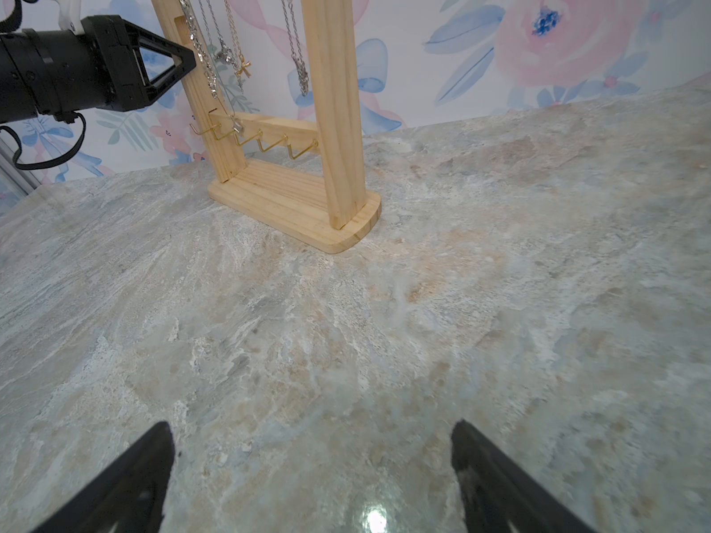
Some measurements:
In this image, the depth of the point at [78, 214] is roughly 436mm.
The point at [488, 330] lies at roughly 230mm from the camera.
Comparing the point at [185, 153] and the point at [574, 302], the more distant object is the point at [185, 153].
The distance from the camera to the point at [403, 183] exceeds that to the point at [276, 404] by 161mm.
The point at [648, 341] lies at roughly 214mm from the camera.
